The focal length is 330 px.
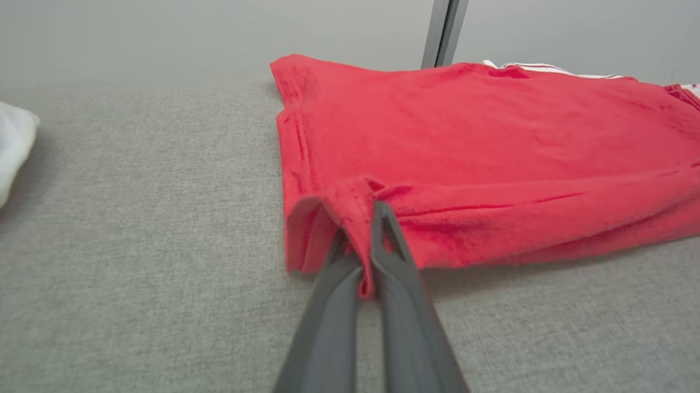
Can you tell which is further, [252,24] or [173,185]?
[252,24]

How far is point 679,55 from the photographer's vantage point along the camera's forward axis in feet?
2.172

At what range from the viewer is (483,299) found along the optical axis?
138 mm

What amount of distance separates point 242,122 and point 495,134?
0.183m

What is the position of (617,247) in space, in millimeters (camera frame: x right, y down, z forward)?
(139, 27, 157)

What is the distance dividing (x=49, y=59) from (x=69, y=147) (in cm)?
50.3

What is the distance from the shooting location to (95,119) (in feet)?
0.799

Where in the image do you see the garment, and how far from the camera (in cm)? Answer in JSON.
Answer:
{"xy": [497, 139], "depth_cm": 22.3}

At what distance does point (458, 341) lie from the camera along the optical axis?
12.6cm

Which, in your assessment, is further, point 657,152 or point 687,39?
point 687,39

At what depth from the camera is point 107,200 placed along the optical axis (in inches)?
7.00

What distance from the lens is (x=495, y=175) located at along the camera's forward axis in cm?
19.0

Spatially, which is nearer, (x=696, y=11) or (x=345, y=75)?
(x=345, y=75)

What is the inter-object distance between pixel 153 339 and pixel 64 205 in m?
0.101

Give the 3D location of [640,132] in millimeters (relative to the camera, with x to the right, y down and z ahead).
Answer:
(232, -51, 236)

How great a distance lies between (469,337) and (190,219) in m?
0.140

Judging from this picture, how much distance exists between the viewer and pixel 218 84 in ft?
0.969

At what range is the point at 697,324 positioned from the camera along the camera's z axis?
5.12 inches
